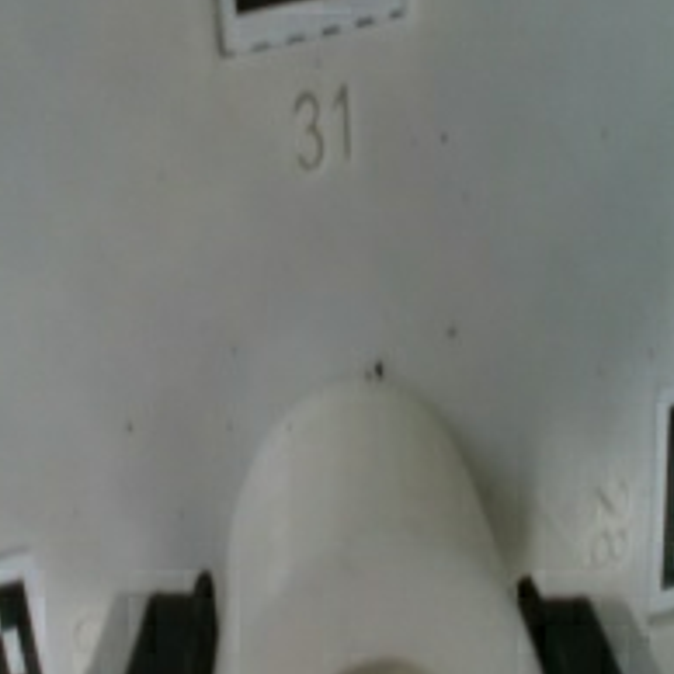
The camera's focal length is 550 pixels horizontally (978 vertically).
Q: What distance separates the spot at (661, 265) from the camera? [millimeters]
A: It's 88 millimeters away.
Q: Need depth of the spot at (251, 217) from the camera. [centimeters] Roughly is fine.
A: I'd estimate 8 centimeters.
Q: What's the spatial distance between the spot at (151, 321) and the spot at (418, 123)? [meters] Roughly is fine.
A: Best guess: 0.04 meters.
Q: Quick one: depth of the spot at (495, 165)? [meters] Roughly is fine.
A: About 0.08 meters.
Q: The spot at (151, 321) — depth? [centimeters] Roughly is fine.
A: Somewhere near 8 centimeters.
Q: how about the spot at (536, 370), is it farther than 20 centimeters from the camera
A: nope
